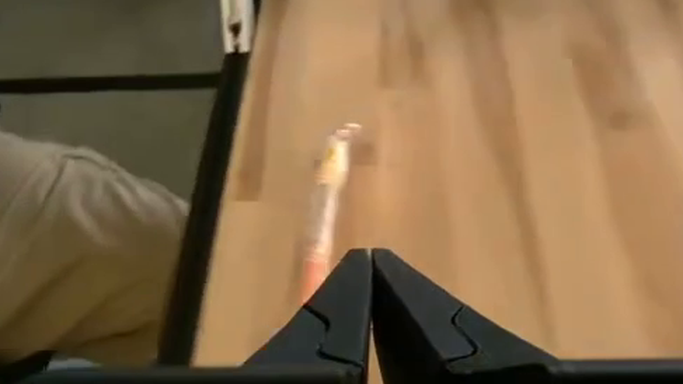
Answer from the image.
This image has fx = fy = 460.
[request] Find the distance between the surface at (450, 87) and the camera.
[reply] roughly 30.5 centimetres
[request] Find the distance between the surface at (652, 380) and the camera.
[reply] roughly 3.5 centimetres
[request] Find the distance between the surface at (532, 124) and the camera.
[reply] roughly 28.7 centimetres
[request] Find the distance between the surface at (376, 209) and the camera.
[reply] roughly 26.5 centimetres
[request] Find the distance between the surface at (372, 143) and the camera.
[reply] roughly 28.9 centimetres
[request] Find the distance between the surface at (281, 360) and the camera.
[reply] roughly 5.8 centimetres
